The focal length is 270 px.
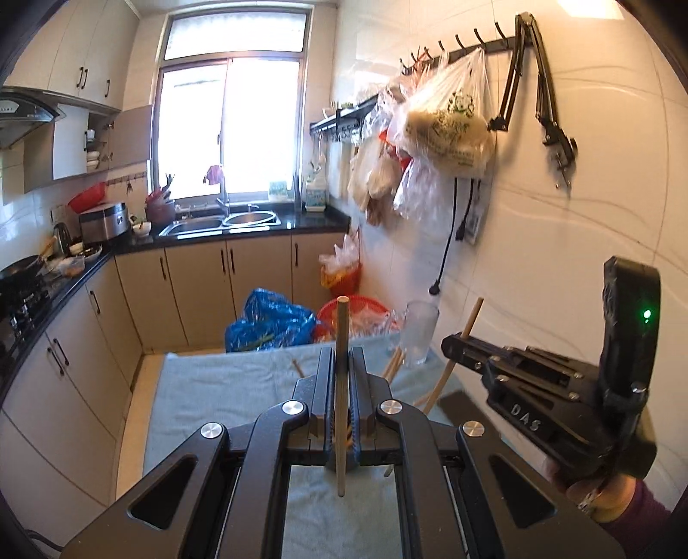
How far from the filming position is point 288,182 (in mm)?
1832

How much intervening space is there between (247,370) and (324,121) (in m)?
1.409

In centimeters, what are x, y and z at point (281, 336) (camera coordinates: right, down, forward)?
(-18.9, 15.6, 80.4)

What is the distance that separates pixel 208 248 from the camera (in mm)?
1299

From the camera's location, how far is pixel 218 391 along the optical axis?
498 mm

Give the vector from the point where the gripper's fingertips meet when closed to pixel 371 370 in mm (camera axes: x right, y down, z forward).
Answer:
(71, 166, 482)

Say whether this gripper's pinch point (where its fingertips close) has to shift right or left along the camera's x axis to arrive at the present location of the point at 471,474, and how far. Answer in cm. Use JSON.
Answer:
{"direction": "right", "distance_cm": 3.3}

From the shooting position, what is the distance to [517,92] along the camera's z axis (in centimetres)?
39.1

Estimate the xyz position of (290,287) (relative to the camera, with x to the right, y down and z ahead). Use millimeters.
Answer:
(-306, 1, 1571)

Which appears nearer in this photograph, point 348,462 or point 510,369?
point 510,369

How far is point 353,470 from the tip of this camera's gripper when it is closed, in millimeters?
373

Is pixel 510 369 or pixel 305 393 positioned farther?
pixel 510 369

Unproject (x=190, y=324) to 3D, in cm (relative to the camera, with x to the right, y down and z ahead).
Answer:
(-94.0, 23.0, 144.0)

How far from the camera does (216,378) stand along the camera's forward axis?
0.531 meters

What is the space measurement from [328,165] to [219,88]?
1063 mm

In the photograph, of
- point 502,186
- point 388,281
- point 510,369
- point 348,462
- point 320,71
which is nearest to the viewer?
point 510,369

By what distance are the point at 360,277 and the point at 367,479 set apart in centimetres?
114.0

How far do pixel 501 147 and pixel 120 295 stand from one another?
1860mm

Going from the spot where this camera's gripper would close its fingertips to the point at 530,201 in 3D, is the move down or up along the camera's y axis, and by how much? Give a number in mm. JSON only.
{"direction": "up", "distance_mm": 226}

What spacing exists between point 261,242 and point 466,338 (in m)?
1.351

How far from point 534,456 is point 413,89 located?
42.15 inches

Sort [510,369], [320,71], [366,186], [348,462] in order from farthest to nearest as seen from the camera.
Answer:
[320,71], [366,186], [348,462], [510,369]

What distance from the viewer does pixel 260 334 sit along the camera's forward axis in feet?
3.022

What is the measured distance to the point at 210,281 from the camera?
54.22 inches

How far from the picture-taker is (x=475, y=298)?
2.214 feet

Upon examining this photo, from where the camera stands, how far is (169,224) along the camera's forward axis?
4.830 feet

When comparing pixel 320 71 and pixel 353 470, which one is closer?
pixel 353 470
